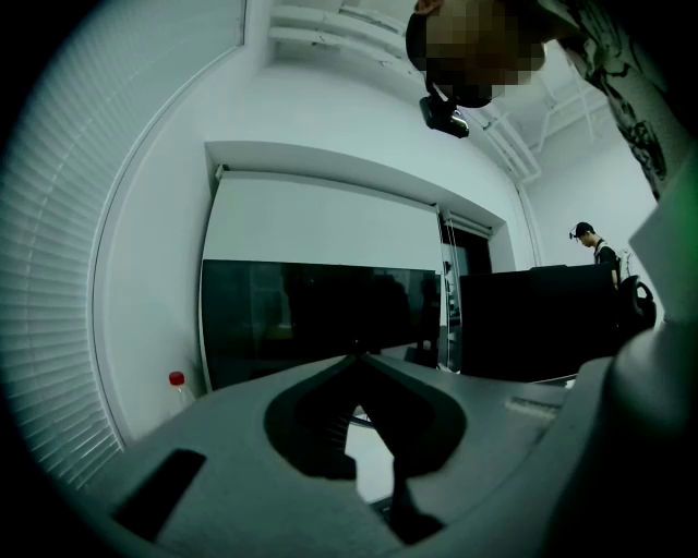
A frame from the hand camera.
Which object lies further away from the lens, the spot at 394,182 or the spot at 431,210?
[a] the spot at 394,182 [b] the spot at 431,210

[b]

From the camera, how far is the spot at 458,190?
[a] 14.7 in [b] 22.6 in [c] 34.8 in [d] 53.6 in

[c]

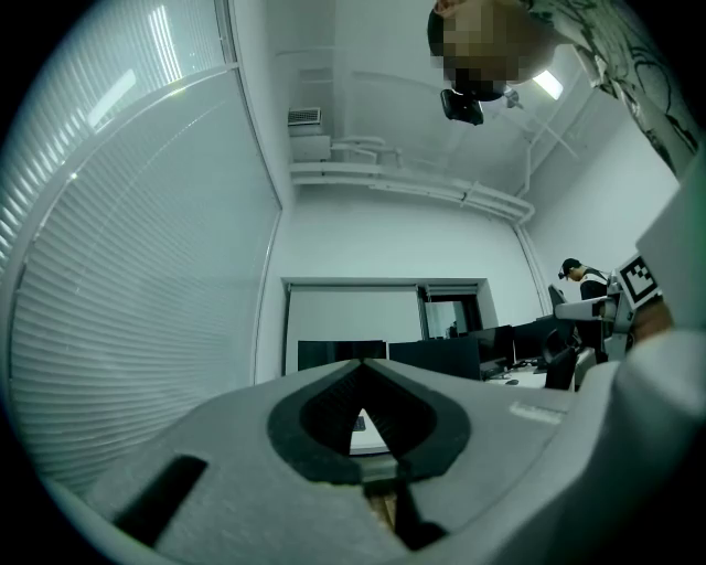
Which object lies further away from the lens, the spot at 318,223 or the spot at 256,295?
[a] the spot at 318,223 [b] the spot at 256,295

[a]

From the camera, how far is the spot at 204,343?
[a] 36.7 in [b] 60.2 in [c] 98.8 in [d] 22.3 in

[d]

